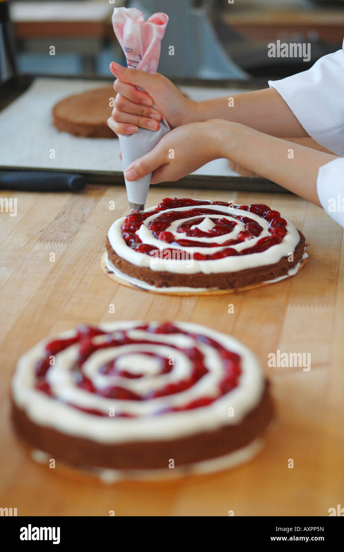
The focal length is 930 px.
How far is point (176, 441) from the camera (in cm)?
89.8
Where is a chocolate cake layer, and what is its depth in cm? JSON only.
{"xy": [144, 448], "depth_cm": 89.5}
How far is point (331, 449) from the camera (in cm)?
95.4
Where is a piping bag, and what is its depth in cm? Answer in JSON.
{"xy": [145, 60], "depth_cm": 122.6}
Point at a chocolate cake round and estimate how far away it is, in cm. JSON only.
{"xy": [142, 398], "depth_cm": 93.7}
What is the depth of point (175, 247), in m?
1.23
